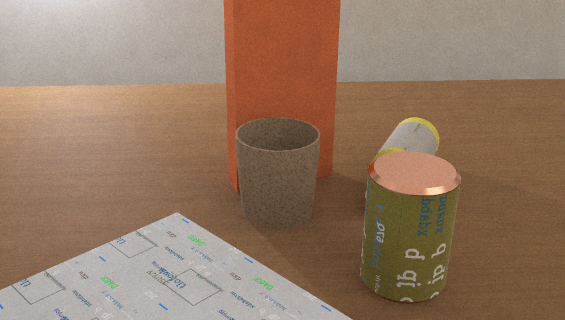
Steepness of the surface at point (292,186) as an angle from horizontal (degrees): 86°
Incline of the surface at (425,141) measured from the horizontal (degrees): 44°
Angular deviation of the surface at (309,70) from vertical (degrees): 0°
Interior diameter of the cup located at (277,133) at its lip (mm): 80mm
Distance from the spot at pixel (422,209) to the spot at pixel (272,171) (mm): 165mm
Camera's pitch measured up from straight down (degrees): 64°
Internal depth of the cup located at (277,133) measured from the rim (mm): 86mm
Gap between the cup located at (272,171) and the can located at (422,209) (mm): 83mm
